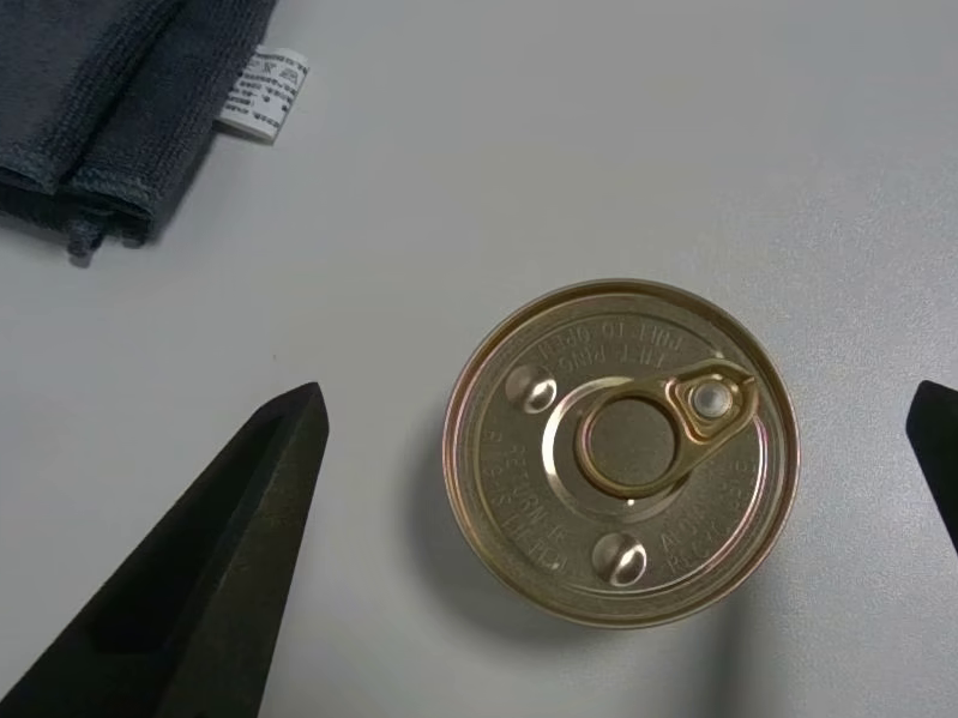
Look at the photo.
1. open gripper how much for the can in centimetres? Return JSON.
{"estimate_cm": 6.8}
